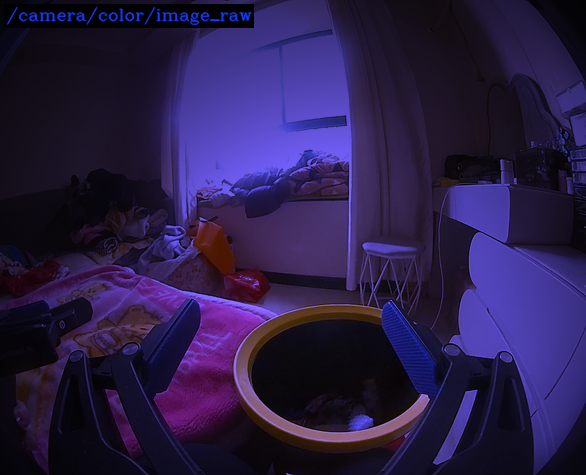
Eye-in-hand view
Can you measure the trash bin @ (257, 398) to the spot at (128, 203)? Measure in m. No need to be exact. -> about 1.85 m
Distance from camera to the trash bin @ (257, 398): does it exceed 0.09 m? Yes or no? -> yes
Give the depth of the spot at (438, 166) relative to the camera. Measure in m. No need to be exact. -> about 1.12 m
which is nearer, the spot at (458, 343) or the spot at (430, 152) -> the spot at (458, 343)
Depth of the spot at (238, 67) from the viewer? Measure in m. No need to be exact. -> about 2.22 m
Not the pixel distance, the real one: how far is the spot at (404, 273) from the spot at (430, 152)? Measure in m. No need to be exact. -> about 0.77 m
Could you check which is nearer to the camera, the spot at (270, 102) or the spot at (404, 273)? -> the spot at (404, 273)
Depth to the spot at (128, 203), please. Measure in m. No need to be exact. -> about 1.44 m
